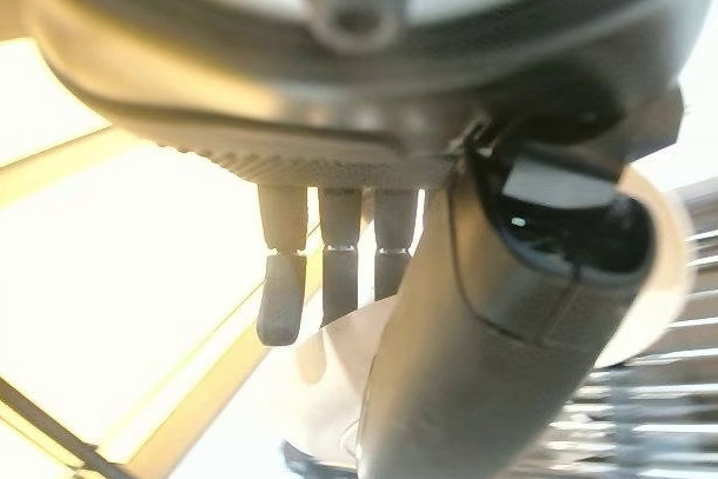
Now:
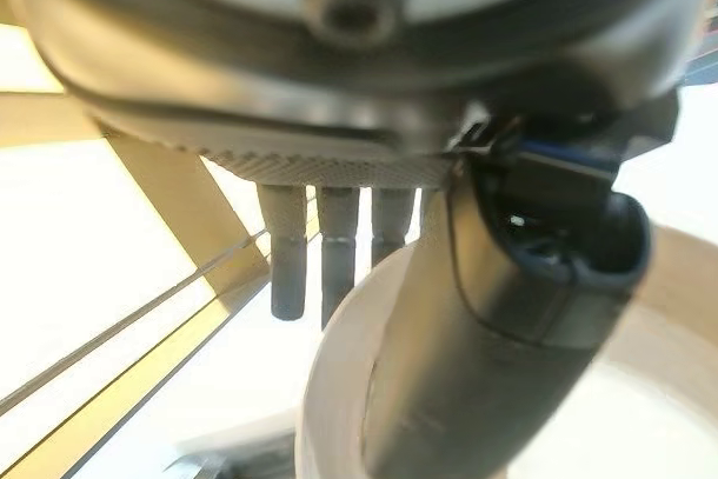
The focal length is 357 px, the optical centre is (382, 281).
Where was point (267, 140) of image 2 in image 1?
on the gripper
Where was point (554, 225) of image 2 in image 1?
on the gripper
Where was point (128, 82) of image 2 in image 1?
on the gripper
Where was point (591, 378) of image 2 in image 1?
hidden
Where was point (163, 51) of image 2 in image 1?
on the gripper
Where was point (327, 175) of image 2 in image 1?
on the gripper
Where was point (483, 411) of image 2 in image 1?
on the gripper
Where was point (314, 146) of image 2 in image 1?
on the gripper
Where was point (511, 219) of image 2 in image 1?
on the gripper
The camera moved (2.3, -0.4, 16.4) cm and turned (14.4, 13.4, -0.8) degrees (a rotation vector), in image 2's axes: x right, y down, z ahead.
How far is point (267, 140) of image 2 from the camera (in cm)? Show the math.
Match in image 1: it moves with the camera, so can't triangulate
Depth by eye ≈ 6.1 cm
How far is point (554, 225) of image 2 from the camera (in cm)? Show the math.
Match in image 1: it moves with the camera, so can't triangulate
Depth by eye ≈ 5.5 cm
